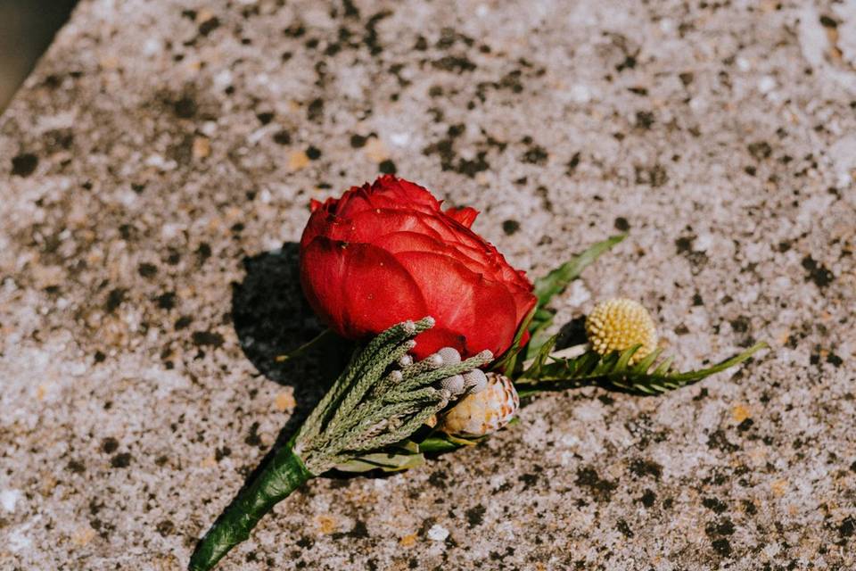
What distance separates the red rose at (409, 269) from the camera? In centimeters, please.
25 cm.
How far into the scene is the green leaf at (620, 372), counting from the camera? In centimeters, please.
29 cm.
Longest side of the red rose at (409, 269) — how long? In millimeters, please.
50 mm.
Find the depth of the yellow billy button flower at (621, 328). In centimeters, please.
28 cm.
